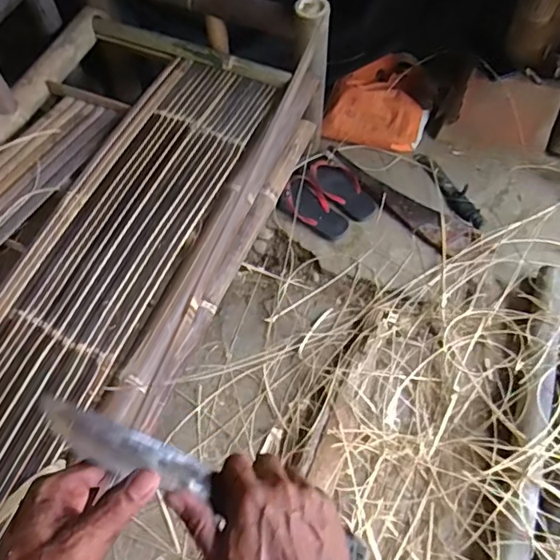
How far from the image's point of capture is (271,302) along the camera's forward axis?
1.417 meters

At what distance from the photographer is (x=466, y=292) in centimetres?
138.4

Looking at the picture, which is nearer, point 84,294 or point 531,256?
point 84,294

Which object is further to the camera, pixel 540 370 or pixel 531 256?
pixel 531 256

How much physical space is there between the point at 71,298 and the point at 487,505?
36.01 inches

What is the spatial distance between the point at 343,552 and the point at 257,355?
3.096 feet

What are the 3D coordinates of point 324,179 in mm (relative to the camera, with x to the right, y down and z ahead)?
(117, -264, 1486)

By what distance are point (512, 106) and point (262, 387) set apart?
2.986 ft

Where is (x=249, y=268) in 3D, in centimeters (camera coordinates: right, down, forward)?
(-8.0, -3.0, 147.5)

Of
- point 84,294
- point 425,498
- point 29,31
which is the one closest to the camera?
point 84,294

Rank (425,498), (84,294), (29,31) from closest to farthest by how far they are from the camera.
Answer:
(84,294) → (425,498) → (29,31)

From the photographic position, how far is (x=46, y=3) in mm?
1322

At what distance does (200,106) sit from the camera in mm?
1268

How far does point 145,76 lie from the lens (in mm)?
1497

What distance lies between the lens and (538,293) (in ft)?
4.378

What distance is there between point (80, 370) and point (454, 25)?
46.82 inches

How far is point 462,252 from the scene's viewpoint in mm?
1407

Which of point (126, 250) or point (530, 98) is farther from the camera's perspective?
point (530, 98)

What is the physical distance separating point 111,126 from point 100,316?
0.451 metres

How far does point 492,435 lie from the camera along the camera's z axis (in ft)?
3.902

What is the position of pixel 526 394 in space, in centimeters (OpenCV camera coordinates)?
(53.0, 24.6, 121.3)

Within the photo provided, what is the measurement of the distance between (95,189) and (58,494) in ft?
2.958

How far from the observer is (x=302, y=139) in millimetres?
1405
